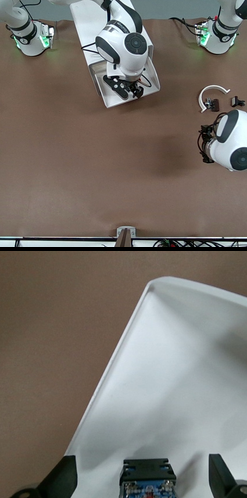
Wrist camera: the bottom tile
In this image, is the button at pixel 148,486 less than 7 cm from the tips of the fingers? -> yes
